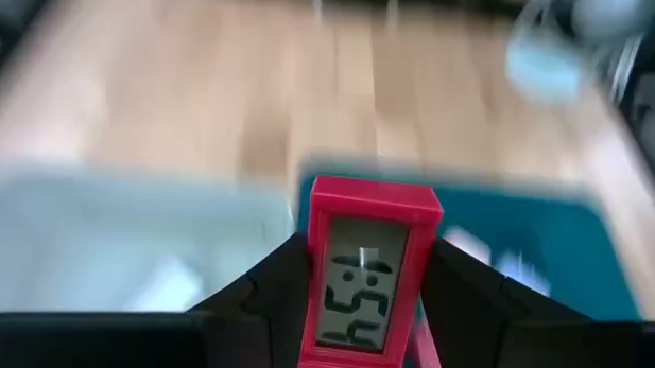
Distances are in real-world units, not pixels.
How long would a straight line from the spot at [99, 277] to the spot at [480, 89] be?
0.453 metres
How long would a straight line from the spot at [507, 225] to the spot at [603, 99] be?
0.280 metres
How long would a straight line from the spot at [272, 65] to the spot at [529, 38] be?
0.372 metres
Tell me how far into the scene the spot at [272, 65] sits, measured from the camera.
0.408 metres
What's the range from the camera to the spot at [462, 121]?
0.404 metres
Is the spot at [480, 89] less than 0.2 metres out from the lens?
no
